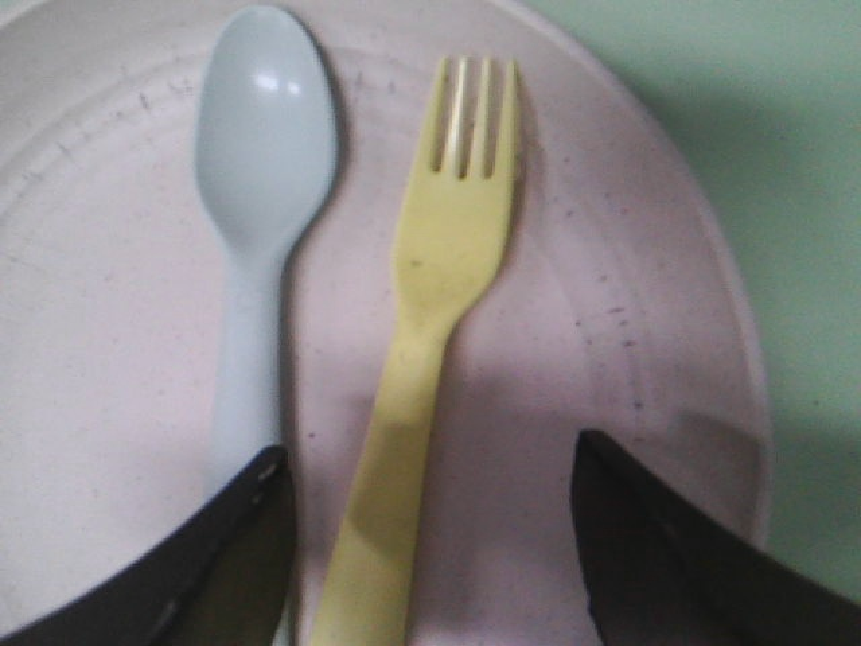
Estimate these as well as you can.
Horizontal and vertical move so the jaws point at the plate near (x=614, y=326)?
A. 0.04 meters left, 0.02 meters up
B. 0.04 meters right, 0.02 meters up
B

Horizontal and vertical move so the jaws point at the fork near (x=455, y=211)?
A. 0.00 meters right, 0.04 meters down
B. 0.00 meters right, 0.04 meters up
B

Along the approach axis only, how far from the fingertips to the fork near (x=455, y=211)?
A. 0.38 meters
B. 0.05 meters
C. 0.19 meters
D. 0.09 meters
B

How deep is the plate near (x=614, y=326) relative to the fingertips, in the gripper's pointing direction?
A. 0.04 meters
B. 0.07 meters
A

